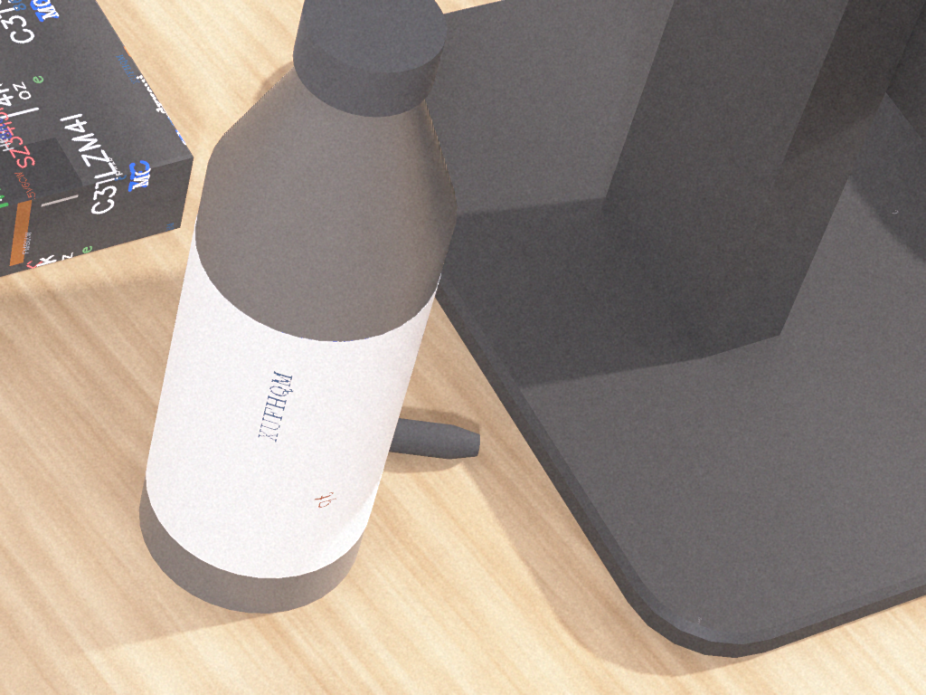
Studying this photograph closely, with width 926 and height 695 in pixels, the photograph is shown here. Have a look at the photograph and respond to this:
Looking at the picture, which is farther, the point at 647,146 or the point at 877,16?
the point at 647,146

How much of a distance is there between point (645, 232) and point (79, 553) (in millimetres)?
180

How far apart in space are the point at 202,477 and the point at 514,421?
0.112 metres

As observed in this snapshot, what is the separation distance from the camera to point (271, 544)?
71.4cm

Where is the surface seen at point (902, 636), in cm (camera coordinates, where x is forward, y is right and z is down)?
(77.0, 11.1, 7.3)

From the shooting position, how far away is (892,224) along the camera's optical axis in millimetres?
850

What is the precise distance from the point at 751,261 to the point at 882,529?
0.250ft

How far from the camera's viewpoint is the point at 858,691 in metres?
0.756

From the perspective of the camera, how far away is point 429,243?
25.68 inches

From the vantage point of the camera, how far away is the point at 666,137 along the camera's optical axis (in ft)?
2.597

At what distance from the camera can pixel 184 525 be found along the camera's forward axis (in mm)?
719

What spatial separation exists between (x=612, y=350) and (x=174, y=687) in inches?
6.16

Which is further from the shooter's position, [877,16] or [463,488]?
[463,488]

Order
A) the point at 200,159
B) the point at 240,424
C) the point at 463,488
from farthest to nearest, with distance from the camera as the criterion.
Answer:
the point at 200,159 → the point at 463,488 → the point at 240,424

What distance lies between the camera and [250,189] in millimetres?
642

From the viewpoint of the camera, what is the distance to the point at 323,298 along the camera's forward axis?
0.647 m

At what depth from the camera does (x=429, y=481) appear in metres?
0.772

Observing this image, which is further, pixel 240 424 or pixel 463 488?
pixel 463 488

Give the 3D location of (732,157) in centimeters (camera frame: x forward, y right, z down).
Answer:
(76.6, 6.8, -4.8)

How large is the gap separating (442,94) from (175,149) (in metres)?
0.093

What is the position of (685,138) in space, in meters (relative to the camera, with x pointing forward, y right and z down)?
(0.783, 0.057, -0.054)

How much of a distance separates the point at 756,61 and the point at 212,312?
0.530 ft

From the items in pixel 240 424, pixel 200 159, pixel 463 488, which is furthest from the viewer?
pixel 200 159
